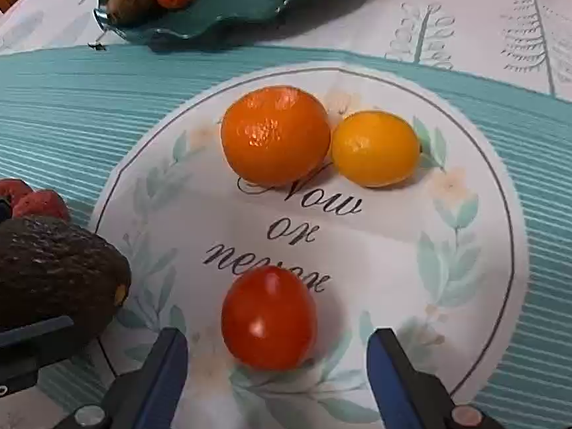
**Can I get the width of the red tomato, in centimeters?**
3.3

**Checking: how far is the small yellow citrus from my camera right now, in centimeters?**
15.2

